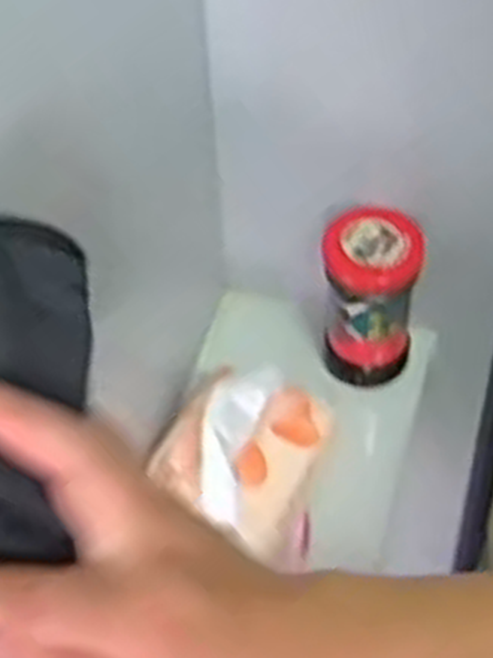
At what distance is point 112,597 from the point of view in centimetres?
35.8

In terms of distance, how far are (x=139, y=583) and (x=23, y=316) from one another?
89mm

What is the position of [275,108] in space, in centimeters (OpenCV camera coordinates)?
(1.8, -13.9, 74.0)

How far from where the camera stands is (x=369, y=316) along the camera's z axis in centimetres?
75.3

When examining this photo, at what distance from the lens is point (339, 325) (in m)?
0.78

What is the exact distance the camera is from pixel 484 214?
30.39 inches

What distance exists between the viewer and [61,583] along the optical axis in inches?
13.83

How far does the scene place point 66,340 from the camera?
36.7 centimetres

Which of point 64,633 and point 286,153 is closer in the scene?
point 64,633

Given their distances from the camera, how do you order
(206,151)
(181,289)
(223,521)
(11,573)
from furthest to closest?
(181,289), (206,151), (223,521), (11,573)

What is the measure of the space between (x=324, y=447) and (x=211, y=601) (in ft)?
1.14

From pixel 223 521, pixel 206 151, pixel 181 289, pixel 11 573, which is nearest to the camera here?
pixel 11 573

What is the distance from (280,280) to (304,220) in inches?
2.26

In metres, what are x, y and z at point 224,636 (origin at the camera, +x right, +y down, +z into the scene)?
(-0.007, 0.097, 0.376)

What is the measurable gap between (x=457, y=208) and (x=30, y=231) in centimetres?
44.5

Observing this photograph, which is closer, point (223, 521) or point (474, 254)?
point (223, 521)

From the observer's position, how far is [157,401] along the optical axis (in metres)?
0.82

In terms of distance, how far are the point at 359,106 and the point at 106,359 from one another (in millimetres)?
238

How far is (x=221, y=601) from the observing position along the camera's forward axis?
0.38 metres

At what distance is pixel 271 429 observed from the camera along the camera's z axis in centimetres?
72.7

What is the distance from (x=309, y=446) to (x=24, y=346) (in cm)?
37.6

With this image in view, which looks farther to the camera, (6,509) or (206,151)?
(206,151)

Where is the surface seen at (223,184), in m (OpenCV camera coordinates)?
(-0.015, -0.095, 0.777)
